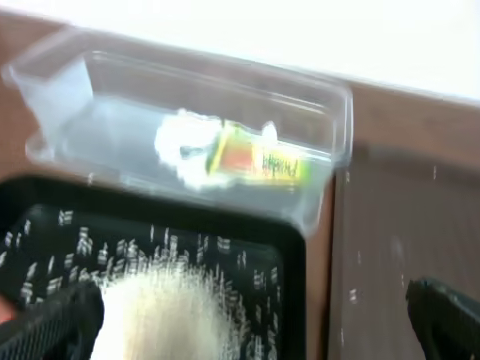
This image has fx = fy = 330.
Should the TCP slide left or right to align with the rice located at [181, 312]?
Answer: left
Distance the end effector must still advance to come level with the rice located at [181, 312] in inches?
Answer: 4.6 inches
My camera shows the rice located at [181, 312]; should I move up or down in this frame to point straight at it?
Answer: down
